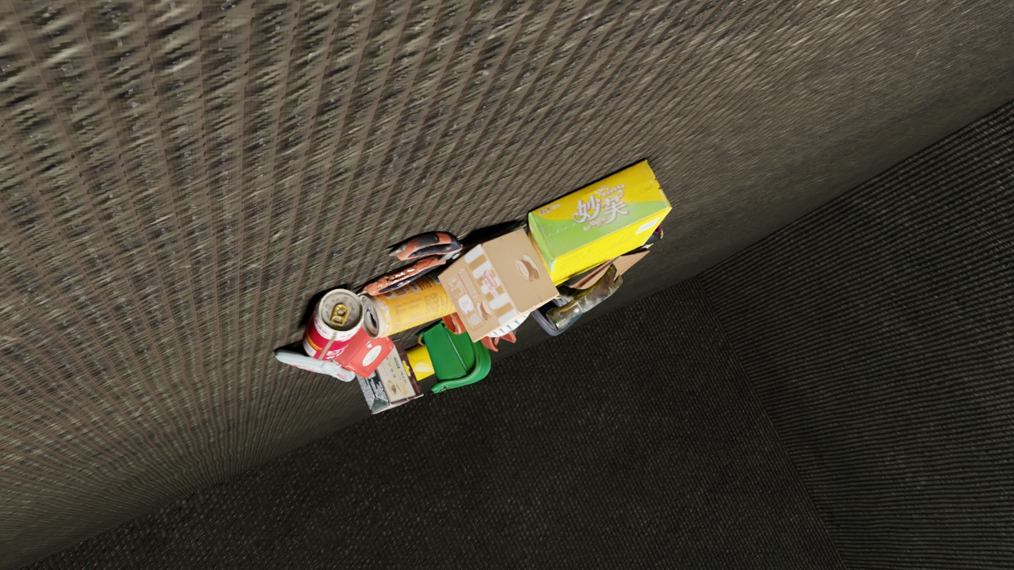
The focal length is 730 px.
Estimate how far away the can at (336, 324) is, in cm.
83.3
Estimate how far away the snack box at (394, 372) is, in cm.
126.1
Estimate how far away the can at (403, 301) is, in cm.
90.2
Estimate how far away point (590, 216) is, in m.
0.904
